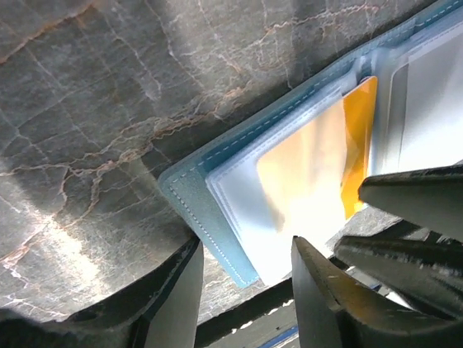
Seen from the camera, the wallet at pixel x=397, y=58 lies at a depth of 11.6 cm.
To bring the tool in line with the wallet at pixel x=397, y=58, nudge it right.
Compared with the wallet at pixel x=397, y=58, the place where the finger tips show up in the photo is lower.
